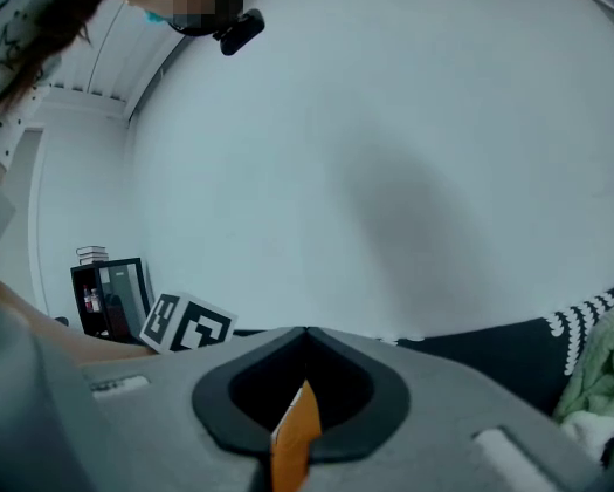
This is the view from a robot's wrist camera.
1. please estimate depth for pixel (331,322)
49.9 centimetres
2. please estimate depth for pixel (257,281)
60.3 centimetres
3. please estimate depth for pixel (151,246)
104.0 centimetres
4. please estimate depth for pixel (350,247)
45.5 centimetres
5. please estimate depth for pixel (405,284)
40.3 centimetres
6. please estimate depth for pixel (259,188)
56.1 centimetres
